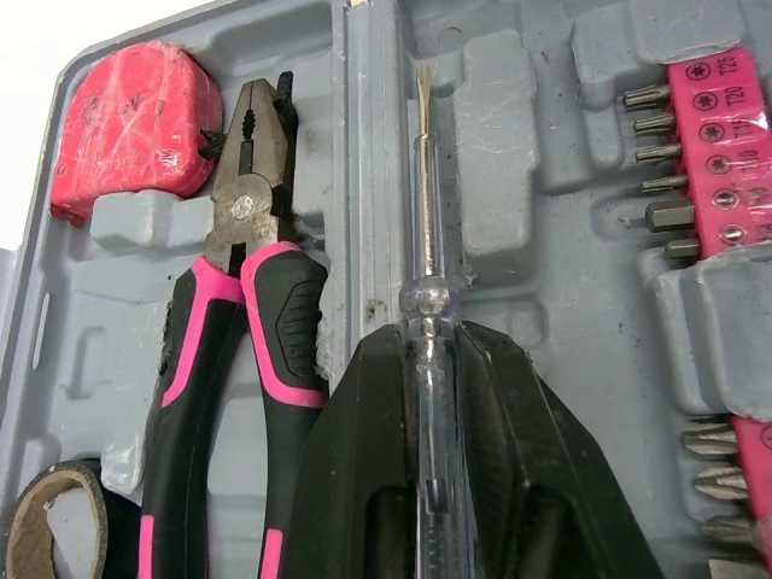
- the pink tape measure measured width: 5.9 cm
- direct distance the pliers–the screwdriver: 5.4 cm
- less depth (the pink tape measure vs the screwdriver): the screwdriver
